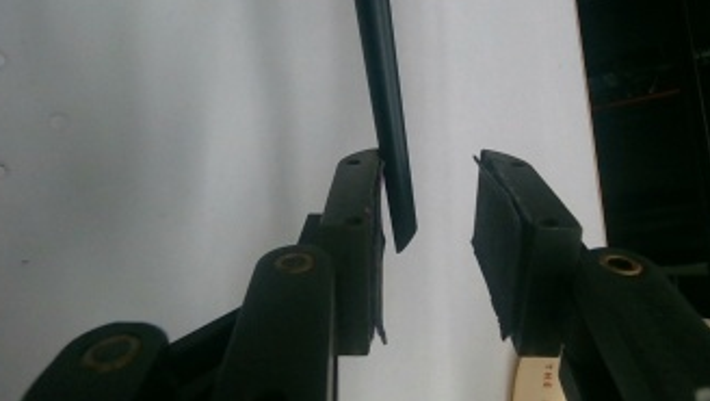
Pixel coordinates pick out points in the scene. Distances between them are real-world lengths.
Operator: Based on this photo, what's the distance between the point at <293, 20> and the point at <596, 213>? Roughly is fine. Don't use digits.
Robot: thirty-five centimetres
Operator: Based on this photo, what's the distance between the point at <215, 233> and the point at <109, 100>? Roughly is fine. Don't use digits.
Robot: four centimetres
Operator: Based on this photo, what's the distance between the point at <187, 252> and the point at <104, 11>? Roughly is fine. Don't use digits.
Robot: six centimetres
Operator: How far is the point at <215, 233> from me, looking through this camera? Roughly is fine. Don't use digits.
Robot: thirteen centimetres
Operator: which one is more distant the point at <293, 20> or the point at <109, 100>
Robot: the point at <293, 20>
